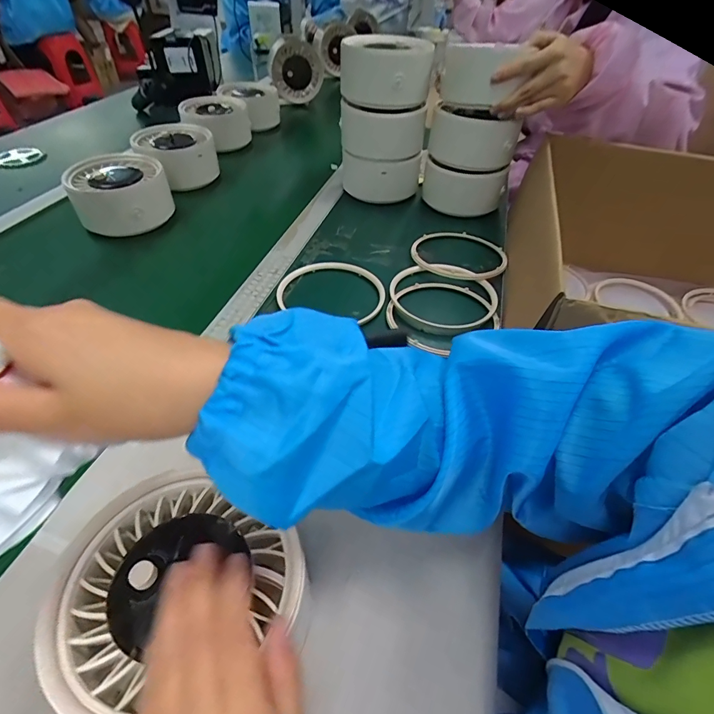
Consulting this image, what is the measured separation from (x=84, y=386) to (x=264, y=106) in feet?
3.284

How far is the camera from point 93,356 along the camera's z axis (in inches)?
6.27

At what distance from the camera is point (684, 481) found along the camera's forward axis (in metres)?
0.179

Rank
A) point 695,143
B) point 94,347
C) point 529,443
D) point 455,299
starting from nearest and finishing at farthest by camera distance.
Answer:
point 94,347 < point 529,443 < point 455,299 < point 695,143

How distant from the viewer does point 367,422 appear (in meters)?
0.185

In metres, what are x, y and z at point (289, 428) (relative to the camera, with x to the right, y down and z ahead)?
(-0.028, 0.030, 0.171)

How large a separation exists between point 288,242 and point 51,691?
54.1 cm

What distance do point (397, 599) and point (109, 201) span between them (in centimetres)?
62.2

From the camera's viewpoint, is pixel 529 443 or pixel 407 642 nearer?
pixel 529 443

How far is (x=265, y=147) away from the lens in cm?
98.9

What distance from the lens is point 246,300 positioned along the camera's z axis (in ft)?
1.720

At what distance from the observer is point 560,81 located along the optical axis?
561 millimetres

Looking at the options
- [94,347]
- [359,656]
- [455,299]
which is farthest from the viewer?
[455,299]

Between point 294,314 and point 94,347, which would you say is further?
point 294,314

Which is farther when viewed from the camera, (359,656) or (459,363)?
(359,656)

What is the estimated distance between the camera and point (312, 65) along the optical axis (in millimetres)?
1087

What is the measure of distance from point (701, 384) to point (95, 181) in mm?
757

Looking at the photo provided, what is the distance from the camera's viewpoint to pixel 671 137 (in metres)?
0.671

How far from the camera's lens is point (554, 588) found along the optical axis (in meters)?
0.246

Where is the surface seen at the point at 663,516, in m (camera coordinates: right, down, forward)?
(0.137, 0.071, 0.184)

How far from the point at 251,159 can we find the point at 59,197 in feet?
1.468

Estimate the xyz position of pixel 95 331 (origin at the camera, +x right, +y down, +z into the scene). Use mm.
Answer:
(-104, -10, 165)

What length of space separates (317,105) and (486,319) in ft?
3.657
